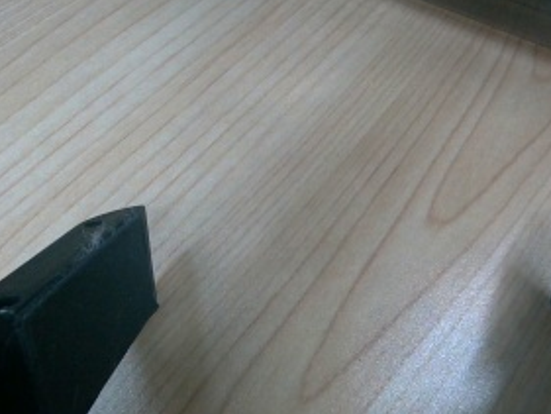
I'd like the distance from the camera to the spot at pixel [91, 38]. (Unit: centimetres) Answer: 13.8 centimetres
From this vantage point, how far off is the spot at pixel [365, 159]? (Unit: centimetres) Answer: 11.1 centimetres
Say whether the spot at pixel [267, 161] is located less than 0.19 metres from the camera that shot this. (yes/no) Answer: Yes
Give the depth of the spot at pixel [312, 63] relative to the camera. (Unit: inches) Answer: 5.0 inches
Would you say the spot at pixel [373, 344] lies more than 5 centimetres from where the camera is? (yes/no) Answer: Yes
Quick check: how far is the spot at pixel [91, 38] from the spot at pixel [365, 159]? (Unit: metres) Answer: 0.094 metres
